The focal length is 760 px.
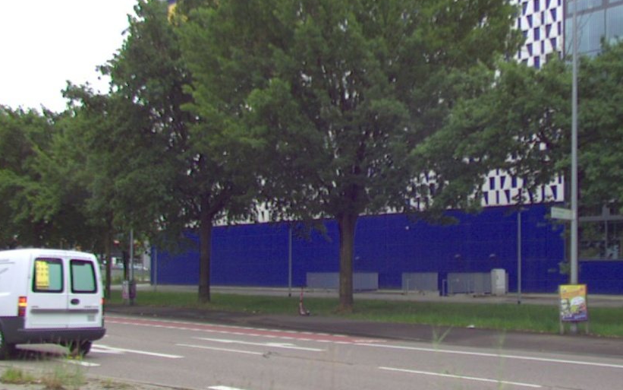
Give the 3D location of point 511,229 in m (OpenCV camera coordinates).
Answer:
(10.88, 1.85, 40.60)

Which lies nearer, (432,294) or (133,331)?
(133,331)

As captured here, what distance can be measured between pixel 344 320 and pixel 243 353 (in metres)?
13.1

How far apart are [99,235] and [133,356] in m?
38.9

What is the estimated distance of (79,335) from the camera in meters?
11.5

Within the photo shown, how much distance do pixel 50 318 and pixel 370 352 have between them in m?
6.81

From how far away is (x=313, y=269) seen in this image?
5228 centimetres

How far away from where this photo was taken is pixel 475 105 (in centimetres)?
2492

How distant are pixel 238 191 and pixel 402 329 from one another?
15407 mm

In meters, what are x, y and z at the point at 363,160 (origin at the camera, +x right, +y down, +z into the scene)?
(2.08, -1.31, 29.54)

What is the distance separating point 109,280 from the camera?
39.6 feet

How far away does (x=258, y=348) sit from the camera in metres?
16.4

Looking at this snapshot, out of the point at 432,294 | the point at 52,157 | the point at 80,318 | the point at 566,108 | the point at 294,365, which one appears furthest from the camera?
the point at 52,157

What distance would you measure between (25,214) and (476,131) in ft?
104

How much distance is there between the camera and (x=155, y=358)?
13.4m

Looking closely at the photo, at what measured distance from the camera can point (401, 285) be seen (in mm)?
46143

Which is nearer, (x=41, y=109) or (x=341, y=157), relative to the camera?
(x=341, y=157)

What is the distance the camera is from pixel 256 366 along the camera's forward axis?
12.1 metres

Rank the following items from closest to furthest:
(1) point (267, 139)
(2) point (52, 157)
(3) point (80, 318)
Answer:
(3) point (80, 318), (1) point (267, 139), (2) point (52, 157)

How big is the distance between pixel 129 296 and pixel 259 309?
24972 mm

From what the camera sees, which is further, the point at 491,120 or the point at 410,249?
the point at 410,249

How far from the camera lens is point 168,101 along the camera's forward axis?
35064 millimetres

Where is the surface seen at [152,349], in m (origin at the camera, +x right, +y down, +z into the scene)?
(-3.26, 3.10, 15.69)
